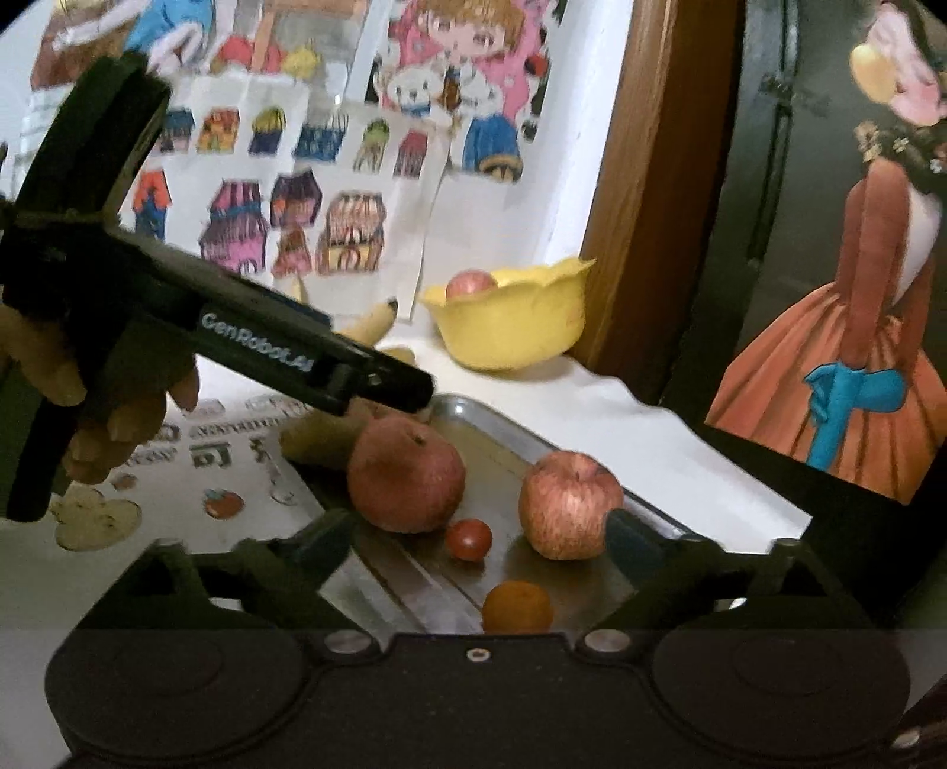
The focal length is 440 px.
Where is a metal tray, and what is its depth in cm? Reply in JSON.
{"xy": [435, 591], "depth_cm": 21.9}
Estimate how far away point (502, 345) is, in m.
0.465
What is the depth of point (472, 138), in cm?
50.2
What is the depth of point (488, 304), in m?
0.433
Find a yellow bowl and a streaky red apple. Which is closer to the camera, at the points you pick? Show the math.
Yellow bowl: pixel (531, 319), depth ≈ 44.7 cm
Streaky red apple: pixel (567, 495), depth ≈ 23.6 cm
Depths: 23.6 < 44.7
Answer: streaky red apple
